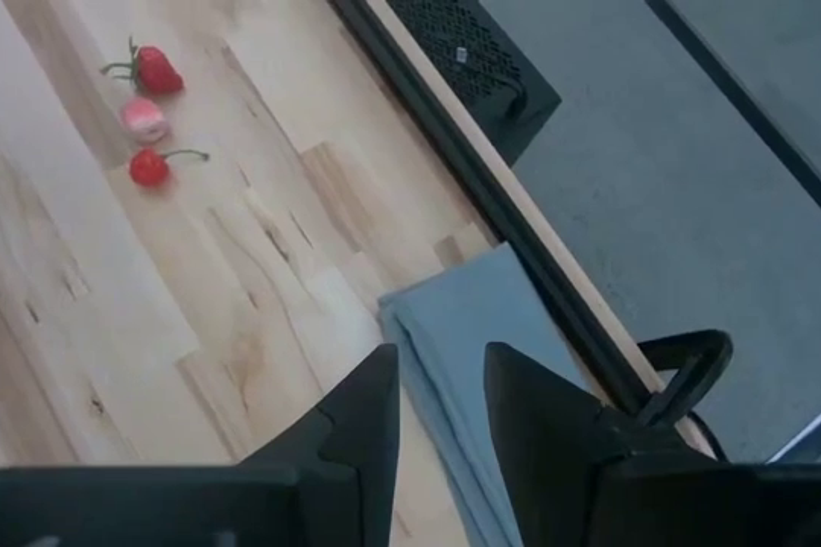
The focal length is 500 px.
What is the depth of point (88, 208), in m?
0.350
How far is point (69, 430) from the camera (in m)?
0.312
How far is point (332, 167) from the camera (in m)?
0.385
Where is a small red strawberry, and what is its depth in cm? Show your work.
Location: (152, 73)
Opposite edges: (138, 87), (156, 47)
Apparent size = √((156 − 138)² + (87 − 47)²) = 44 px
Actual size ≈ 3.3 cm
Distance from the camera = focal length × actual size ÷ apparent size = 500 × 3.3 ÷ 44 = 37.5 cm
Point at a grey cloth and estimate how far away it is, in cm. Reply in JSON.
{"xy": [476, 306], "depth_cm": 35.0}
